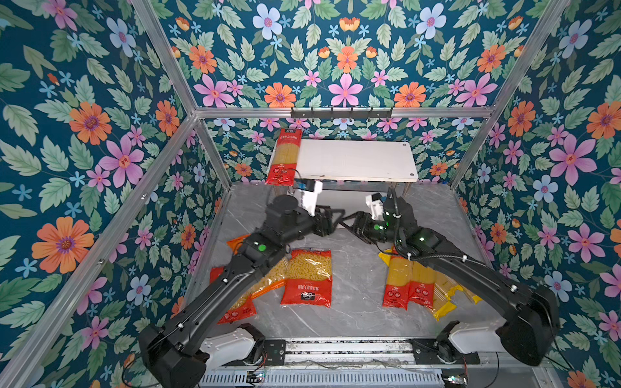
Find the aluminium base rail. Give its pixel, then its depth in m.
(321, 351), 0.770 m
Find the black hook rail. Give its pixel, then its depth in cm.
(312, 115), 93.8 cm
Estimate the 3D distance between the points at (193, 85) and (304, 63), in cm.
42.9
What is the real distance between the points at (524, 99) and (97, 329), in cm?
144.5
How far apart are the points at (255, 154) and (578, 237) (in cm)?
119.4
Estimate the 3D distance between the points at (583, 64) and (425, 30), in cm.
42.8
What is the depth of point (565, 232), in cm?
68.7
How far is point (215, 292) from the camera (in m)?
0.440
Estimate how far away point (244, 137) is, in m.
1.058
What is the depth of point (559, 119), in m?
0.699
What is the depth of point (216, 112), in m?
0.946
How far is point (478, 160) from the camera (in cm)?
108.0
